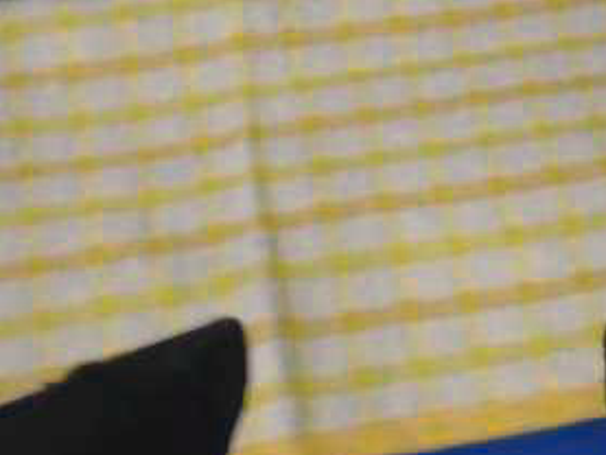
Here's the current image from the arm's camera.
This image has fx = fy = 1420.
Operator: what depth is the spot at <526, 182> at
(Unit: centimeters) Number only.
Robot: 33.4
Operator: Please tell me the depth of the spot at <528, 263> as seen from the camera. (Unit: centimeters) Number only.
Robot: 32.4
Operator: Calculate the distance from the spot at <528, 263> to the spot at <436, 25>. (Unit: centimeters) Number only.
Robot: 7.2
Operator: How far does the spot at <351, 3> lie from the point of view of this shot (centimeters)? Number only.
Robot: 36.7
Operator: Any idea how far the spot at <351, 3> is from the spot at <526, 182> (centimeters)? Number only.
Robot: 7.0
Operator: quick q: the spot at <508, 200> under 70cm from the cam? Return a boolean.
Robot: true
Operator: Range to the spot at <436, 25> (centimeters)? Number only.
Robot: 36.0
